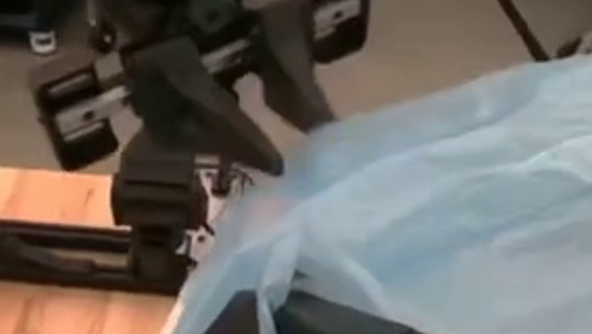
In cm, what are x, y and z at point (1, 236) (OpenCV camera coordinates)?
(-29.8, 7.0, 64.4)

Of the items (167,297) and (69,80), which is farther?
(167,297)

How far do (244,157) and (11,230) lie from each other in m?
0.500

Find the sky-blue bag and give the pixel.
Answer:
[570, 216]

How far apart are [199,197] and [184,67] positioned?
33.3 centimetres

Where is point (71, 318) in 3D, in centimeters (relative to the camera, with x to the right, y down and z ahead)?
(-22.5, 15.2, 64.6)

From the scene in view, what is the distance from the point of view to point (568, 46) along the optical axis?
3033mm

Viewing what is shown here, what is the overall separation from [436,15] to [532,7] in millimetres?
519

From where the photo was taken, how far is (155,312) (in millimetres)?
670

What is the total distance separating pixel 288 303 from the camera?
3.80 inches

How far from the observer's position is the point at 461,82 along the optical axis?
2.772 metres

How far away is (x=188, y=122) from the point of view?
12.26 inches

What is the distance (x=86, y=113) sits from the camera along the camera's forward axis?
30.5cm

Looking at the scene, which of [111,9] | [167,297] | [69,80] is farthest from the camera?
[167,297]

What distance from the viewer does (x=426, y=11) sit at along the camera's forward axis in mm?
3229

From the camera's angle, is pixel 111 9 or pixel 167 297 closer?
pixel 111 9

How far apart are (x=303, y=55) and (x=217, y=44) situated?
1.67 inches

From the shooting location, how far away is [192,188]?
0.613 m
